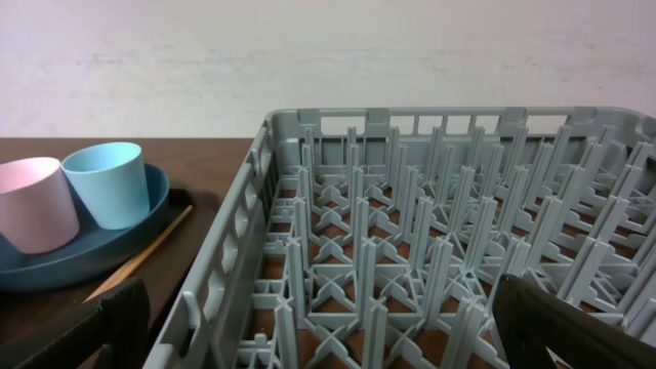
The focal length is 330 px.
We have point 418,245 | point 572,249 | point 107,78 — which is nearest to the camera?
point 418,245

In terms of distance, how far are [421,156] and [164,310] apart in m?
0.367

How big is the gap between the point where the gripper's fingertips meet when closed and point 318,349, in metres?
0.181

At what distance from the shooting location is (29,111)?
628 millimetres

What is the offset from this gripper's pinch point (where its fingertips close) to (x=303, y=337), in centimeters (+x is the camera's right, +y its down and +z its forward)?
(-1.7, 9.0, 17.2)

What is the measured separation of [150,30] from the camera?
54.2cm

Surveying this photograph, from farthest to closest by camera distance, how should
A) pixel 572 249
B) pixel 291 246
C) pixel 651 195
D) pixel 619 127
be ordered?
pixel 619 127 > pixel 651 195 > pixel 572 249 > pixel 291 246

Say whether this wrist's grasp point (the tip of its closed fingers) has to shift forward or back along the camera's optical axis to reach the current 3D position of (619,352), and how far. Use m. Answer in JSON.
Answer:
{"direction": "back", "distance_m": 0.037}

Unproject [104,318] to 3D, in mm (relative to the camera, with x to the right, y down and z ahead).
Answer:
(-48, 29, 71)

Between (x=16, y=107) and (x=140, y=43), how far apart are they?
0.298m

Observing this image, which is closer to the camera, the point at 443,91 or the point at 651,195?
the point at 651,195

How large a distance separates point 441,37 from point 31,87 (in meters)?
0.730

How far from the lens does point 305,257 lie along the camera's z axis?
313 millimetres

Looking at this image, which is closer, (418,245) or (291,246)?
(291,246)

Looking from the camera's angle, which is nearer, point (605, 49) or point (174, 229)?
point (174, 229)

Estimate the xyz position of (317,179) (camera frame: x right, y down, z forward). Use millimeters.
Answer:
(-11, -4, 471)

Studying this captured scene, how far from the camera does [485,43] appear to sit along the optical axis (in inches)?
20.72

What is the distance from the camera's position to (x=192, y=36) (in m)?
0.544

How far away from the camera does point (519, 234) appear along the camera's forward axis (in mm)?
374

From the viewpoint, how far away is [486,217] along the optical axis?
0.292m

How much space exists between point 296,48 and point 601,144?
0.462m

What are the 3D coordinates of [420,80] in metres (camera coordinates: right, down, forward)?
(0.161, -0.173, 0.559)

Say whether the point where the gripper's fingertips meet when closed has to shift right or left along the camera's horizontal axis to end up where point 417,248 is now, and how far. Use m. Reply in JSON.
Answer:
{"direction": "right", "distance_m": 0.085}

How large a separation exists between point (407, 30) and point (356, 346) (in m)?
0.468

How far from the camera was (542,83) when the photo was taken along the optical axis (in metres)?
0.549

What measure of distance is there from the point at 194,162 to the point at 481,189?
432 millimetres

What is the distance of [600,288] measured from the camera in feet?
0.930
